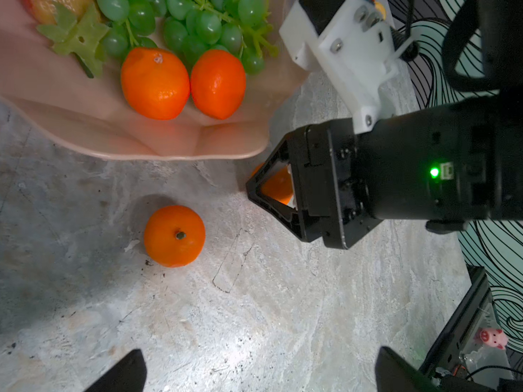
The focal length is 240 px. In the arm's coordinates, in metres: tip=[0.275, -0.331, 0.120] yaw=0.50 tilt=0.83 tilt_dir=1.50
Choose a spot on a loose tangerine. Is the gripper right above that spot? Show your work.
Loose tangerine: pixel (174, 236)
Spot straight below the gripper: (185, 318)
Offset right in the picture ~ -0.019 m
Offset up in the picture ~ 0.055 m
Picture right, in the arm's axes = (cos(yaw), sin(yaw)) = (cos(0.50), sin(0.50)) = (0.878, 0.479)
Picture up, in the arm's axes = (-sin(yaw), cos(yaw)) = (-0.479, 0.878)
Move = offset right * picture right + offset up * picture up = -0.019 * (0.878, 0.479) + 0.055 * (-0.479, 0.878) = (-0.043, 0.039) m
Target = tip + move = (0.275, -0.331) + (-0.043, 0.039) = (0.232, -0.292) m
Length of the move = sqrt((-0.043)**2 + 0.039**2) = 0.058 m
Lined up (within 0.02 m)? 0.058 >= 0.02, so no
